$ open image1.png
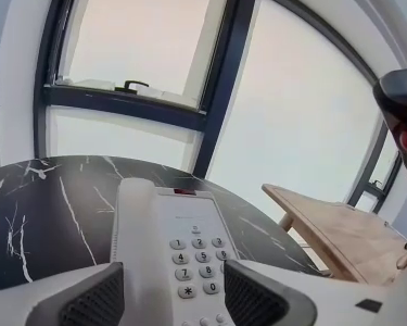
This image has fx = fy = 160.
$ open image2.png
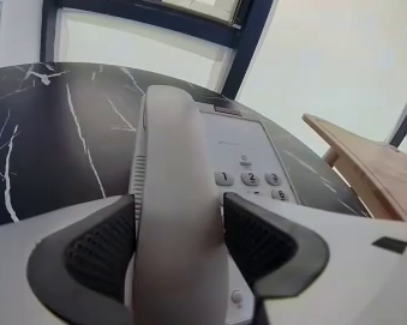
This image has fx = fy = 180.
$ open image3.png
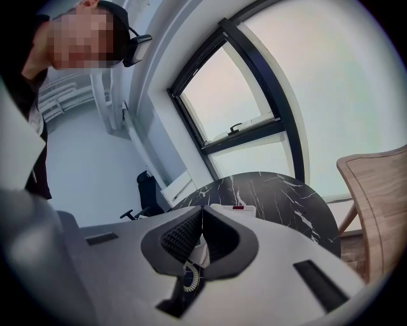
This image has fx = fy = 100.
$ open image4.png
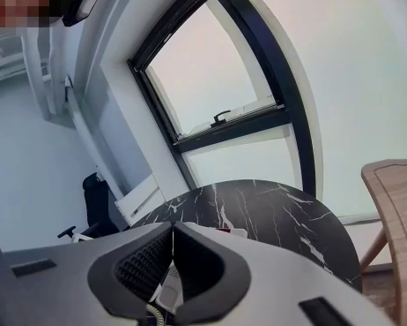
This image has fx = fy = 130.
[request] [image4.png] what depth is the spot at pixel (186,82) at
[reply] 87.0 centimeters.
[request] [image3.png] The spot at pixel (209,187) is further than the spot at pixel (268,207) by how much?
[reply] 37.6 centimeters.
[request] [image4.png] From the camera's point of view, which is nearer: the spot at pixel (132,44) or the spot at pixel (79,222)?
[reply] The spot at pixel (132,44).
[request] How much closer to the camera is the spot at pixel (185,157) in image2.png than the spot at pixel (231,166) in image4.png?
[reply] 90.6 centimeters.
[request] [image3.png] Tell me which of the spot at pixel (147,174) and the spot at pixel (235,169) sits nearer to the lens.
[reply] The spot at pixel (235,169).
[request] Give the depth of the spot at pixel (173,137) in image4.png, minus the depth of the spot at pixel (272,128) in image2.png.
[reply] 67.2 centimeters.
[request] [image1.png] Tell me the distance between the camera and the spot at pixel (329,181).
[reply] 124.0 centimeters.
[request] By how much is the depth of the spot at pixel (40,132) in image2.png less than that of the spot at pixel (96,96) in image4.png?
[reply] 76.0 centimeters.
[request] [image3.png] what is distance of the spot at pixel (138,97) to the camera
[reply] 104.5 centimeters.
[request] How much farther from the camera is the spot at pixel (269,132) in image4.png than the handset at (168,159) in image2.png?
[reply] 65.3 centimeters.
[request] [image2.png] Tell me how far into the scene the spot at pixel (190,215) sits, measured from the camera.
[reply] 9.9 centimeters.
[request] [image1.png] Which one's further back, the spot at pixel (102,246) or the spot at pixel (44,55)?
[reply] The spot at pixel (44,55).
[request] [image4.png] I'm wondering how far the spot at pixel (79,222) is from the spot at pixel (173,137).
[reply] 158.6 centimeters.
